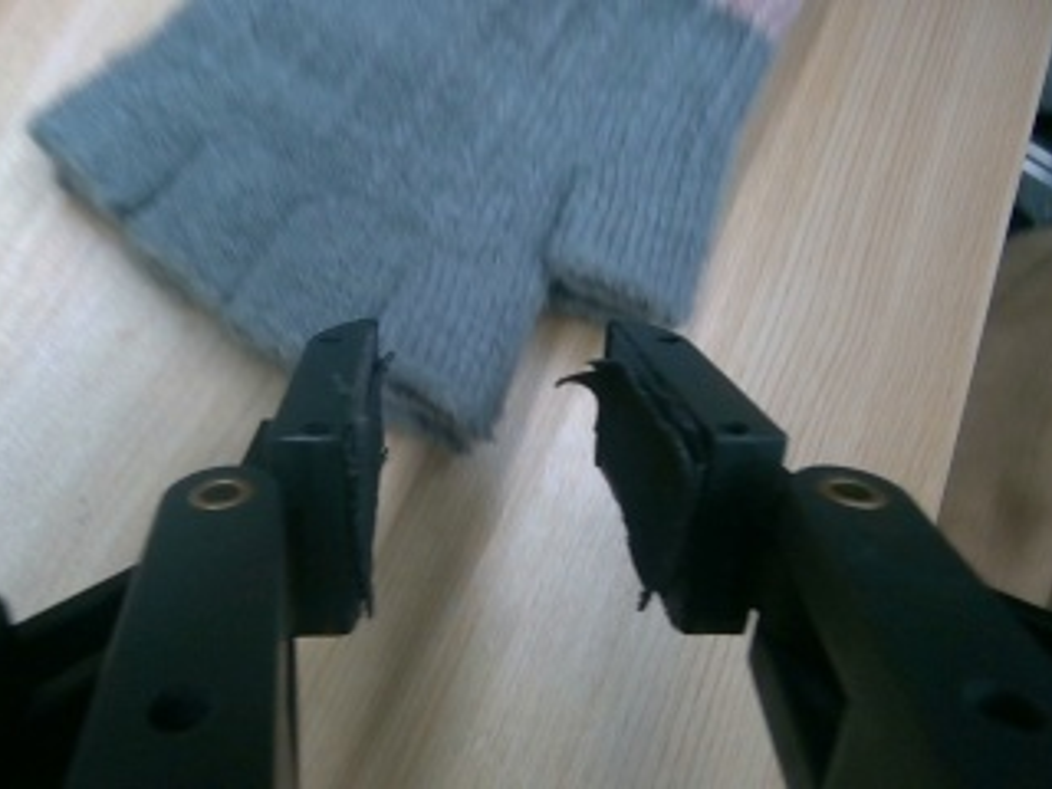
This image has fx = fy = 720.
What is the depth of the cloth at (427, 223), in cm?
14.0
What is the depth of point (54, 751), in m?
0.062
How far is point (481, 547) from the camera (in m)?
0.133
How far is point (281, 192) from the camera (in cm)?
13.8
